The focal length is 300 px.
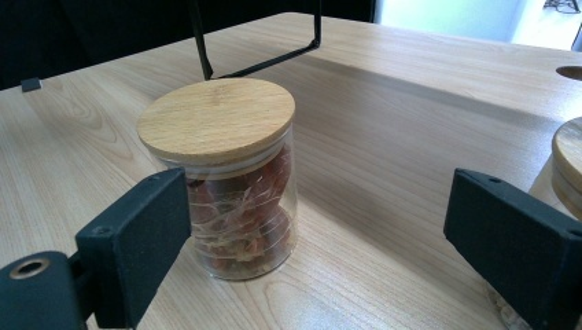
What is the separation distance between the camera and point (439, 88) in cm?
32.5

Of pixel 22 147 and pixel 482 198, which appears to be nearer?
pixel 482 198

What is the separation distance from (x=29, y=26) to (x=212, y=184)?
119.8cm

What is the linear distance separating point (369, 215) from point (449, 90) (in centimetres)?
21.3

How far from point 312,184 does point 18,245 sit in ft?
0.63

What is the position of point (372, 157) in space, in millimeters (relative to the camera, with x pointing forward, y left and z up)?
(235, -65, 7)

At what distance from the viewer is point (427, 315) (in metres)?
0.14

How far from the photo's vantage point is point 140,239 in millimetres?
67

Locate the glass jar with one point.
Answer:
(236, 206)

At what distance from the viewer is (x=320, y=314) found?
14.1cm

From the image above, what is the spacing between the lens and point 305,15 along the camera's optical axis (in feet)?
2.12

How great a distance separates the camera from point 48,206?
0.21 metres

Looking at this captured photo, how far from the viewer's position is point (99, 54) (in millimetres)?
1078

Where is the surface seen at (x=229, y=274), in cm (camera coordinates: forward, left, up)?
(15.2, 3.1, -5.6)

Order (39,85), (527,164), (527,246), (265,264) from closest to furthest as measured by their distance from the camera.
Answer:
(527,246)
(265,264)
(527,164)
(39,85)

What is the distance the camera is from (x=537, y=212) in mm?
69

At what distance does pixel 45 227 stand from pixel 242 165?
0.17 meters

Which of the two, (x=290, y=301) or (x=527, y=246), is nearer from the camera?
(x=527, y=246)
